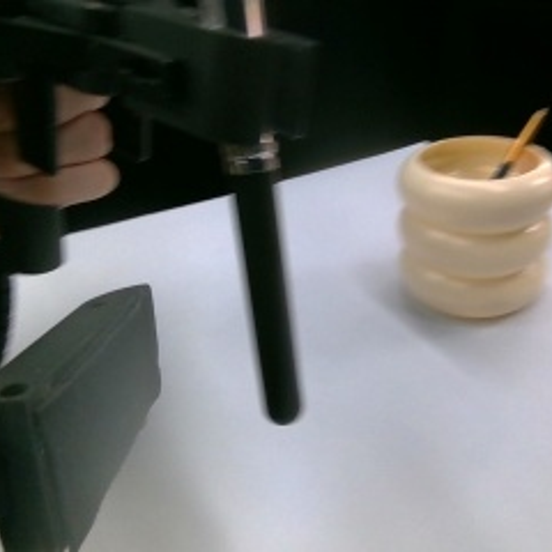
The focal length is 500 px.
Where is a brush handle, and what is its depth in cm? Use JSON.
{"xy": [265, 302], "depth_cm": 13.1}
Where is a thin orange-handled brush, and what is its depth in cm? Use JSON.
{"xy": [525, 139], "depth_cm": 32.8}
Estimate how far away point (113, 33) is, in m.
0.118
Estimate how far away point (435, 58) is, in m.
1.045
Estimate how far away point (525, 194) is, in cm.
28.4
